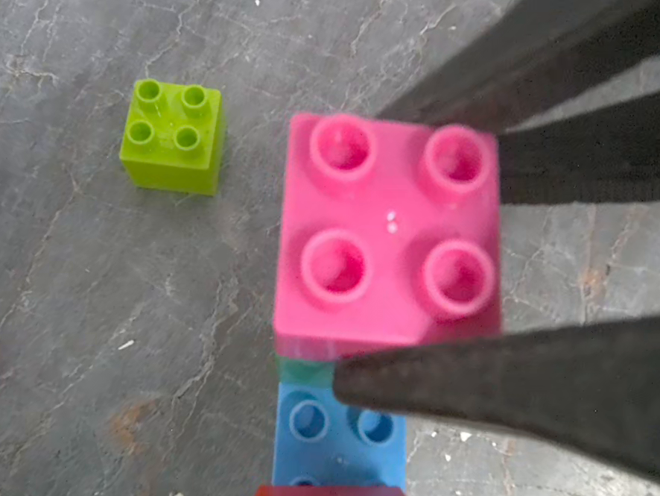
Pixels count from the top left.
Prompt: If the camera may only move in a straight line, which of the green brick at pixel [173, 136] or the blue brick at pixel [337, 444] is the shorter trip to bump?
Response: The blue brick.

Prompt: To pass between the green brick at pixel [173, 136] and the blue brick at pixel [337, 444] without going around either, which side of the green brick at pixel [173, 136] should the fingers skim past, right or left?
Response: Right.

Prompt: If you packed items into a bag while scanning the picture left to right, would the green brick at pixel [173, 136] go in after the blue brick at pixel [337, 444]?
Response: No.

Prompt: With a dark bar growing down from the image's top, would the green brick at pixel [173, 136] stay uncovered longer than the blue brick at pixel [337, 444]?
Response: No.

Prompt: Reading the picture downward from its upper edge, which comes last, the blue brick at pixel [337, 444] or the green brick at pixel [173, 136]?
Response: The blue brick.

Prompt: Does reaching the green brick at pixel [173, 136] with the camera take a longer move than reaching the blue brick at pixel [337, 444]?
Response: Yes.

